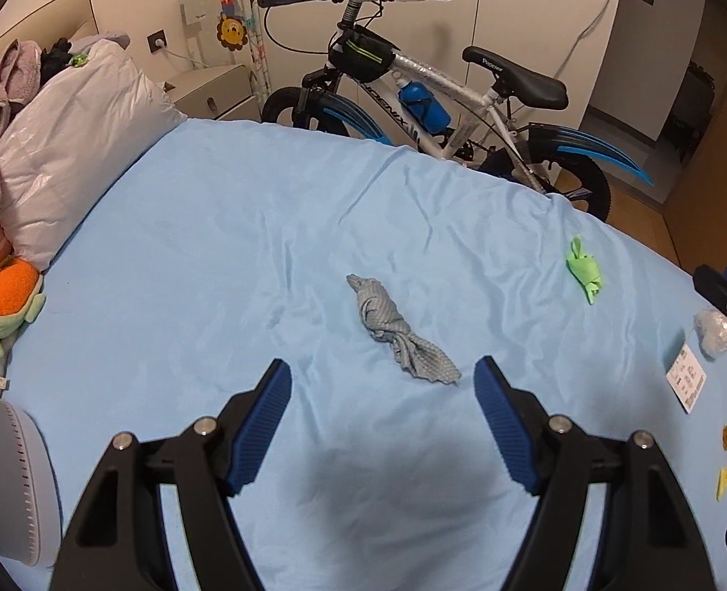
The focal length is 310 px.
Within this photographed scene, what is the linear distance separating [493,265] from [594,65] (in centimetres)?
82.2

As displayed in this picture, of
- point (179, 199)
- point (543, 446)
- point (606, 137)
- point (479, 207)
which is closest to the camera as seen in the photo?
point (543, 446)

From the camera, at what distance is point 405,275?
324mm

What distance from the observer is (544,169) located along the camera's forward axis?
734mm

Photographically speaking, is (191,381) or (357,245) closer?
(191,381)

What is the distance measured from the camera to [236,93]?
0.97 metres

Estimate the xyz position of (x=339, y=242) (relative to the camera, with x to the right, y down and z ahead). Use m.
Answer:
(-0.027, -0.060, 0.351)

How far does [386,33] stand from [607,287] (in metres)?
0.97

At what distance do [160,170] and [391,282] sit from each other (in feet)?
1.63

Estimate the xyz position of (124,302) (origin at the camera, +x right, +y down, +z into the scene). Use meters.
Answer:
(-0.312, 0.012, 0.320)

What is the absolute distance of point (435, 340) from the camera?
0.932 ft

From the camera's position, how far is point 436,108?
25.82 inches

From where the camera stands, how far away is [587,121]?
5.388 feet

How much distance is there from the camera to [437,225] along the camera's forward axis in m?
0.36

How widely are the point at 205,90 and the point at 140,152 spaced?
0.54 m

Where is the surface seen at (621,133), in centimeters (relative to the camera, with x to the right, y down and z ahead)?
(207.7, -130.8, 162.6)

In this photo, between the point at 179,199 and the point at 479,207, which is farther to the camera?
the point at 179,199

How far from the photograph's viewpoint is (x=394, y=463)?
228 millimetres

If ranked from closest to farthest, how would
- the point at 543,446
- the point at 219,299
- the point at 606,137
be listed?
1. the point at 543,446
2. the point at 219,299
3. the point at 606,137

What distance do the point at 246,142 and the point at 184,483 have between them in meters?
0.57

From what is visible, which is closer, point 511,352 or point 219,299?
point 511,352

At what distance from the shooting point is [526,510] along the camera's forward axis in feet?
0.62

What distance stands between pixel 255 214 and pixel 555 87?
0.64 meters
